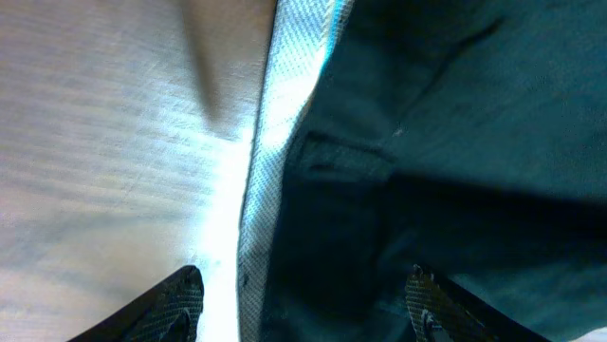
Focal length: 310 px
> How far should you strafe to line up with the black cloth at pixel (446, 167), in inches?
I'd say 2.8 inches to the right.
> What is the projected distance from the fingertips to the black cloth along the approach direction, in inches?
2.6 inches or so.
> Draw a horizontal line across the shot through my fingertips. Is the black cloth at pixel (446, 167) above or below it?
In the shot, the black cloth at pixel (446, 167) is above the fingertips.
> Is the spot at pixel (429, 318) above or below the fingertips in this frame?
The spot at pixel (429, 318) appears below the fingertips in the frame.
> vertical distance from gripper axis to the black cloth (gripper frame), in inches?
Around 0.3 inches up, I think.
